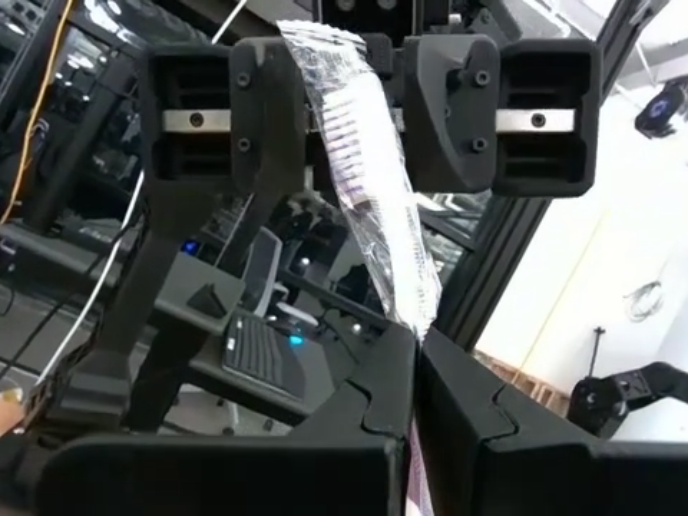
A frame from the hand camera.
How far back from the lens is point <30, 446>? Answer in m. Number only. 0.523
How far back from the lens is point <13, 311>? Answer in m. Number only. 2.725
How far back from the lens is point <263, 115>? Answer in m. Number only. 0.178
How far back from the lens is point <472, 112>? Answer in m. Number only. 0.169
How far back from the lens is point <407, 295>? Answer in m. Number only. 0.104
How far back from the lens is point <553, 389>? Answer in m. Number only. 3.212
